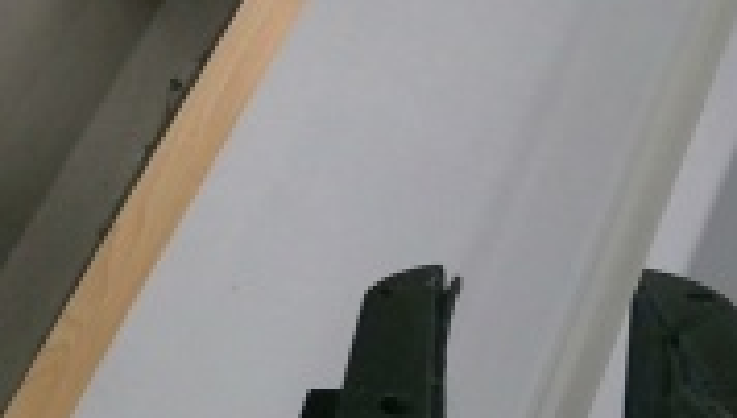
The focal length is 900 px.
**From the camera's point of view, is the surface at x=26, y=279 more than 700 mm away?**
Yes.

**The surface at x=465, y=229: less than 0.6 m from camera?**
Yes.

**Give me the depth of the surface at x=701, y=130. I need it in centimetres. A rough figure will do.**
In this image, the depth of the surface at x=701, y=130 is roughly 34 cm.

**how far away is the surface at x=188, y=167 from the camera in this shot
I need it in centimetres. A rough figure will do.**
In camera coordinates, the surface at x=188, y=167 has a depth of 52 cm.

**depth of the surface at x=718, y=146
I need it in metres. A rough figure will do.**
From the lens, the surface at x=718, y=146 is about 0.33 m away.

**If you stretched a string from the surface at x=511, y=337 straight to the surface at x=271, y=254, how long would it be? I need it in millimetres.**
The direct distance between the surface at x=511, y=337 and the surface at x=271, y=254 works out to 135 mm.

